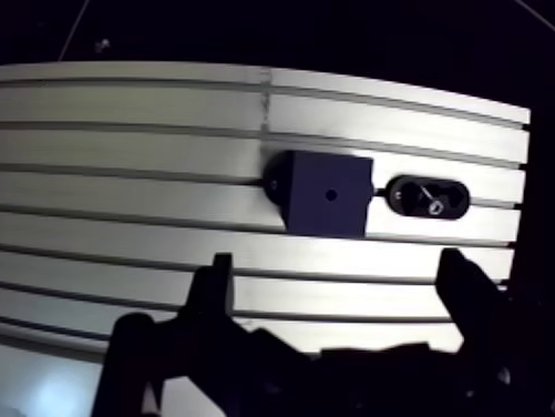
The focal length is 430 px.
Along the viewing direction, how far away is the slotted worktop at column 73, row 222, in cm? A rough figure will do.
45 cm

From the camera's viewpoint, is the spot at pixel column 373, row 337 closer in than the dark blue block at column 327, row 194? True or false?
false

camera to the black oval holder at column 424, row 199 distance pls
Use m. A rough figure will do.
0.43 m

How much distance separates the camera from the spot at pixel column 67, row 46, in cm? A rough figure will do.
106 cm

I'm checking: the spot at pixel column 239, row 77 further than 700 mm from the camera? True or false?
false

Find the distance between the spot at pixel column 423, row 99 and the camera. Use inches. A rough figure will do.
18 in

